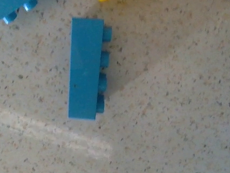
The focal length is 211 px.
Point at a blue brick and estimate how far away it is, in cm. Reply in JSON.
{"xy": [87, 67], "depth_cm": 13.2}
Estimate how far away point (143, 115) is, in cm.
17.3
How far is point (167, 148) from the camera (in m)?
0.182
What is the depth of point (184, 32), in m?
0.149
